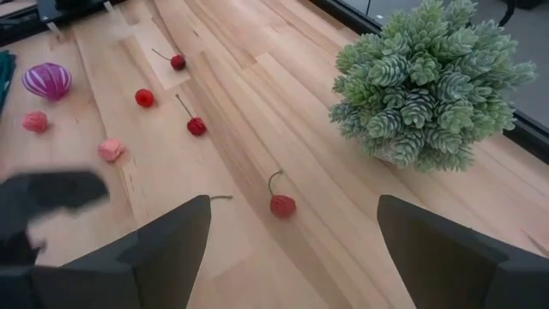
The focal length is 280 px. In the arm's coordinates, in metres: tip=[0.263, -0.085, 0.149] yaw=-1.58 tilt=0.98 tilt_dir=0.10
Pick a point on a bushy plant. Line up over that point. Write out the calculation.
Bushy plant: pixel (430, 72)
Spot straight below the gripper: (312, 283)
Gap right in the picture ≈ 0.093 m
Gap up in the picture ≈ 0.109 m
Picture right, in the arm's axes = (cos(yaw), sin(yaw)) = (cos(-1.58), sin(-1.58)) = (-0.009, -1.000)
Picture up, in the arm's axes = (-sin(yaw), cos(yaw)) = (1.000, -0.009)
Move = gap right × picture right + gap up × picture up = 0.093 × (-0.009, -1.000) + 0.109 × (1.000, -0.009) = (0.108, -0.094) m
New position = tip + move = (0.263, -0.085) + (0.108, -0.094) = (0.371, -0.179) m
Length of the move = √(0.108² + (-0.094)²) = 0.143 m
Lined up before the move (within 0.02 m)? 0.143 ≥ 0.02, so no
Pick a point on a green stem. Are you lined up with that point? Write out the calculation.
Green stem: pixel (279, 172)
Spot straight below the gripper: (312, 283)
Gap right in the picture ≈ -0.027 m
Gap up in the picture ≈ 0.114 m
Picture right, in the arm's axes = (cos(yaw), sin(yaw)) = (cos(-1.58), sin(-1.58)) = (-0.009, -1.000)
Picture up, in the arm's axes = (-sin(yaw), cos(yaw)) = (1.000, -0.009)
Move = gap right × picture right + gap up × picture up = -0.027 × (-0.009, -1.000) + 0.114 × (1.000, -0.009) = (0.114, 0.026) m
New position = tip + move = (0.263, -0.085) + (0.114, 0.026) = (0.377, -0.059) m
Length of the move = √(0.114² + 0.026²) = 0.117 m
Lined up (within 0.02 m)? 0.117 ≥ 0.02, so no
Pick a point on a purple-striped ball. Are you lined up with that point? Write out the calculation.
Purple-striped ball: pixel (46, 78)
Spot straight below the gripper: (312, 283)
Gap right in the picture ≈ -0.342 m
Gap up in the picture ≈ 0.257 m
Picture right, in the arm's axes = (cos(yaw), sin(yaw)) = (cos(-1.58), sin(-1.58)) = (-0.009, -1.000)
Picture up, in the arm's axes = (-sin(yaw), cos(yaw)) = (1.000, -0.009)
Move = gap right × picture right + gap up × picture up = -0.342 × (-0.009, -1.000) + 0.257 × (1.000, -0.009) = (0.260, 0.340) m
New position = tip + move = (0.263, -0.085) + (0.260, 0.340) = (0.523, 0.255) m
Length of the move = √(0.260² + 0.340²) = 0.428 m
Lined up (within 0.02 m)? 0.428 ≥ 0.02, so no
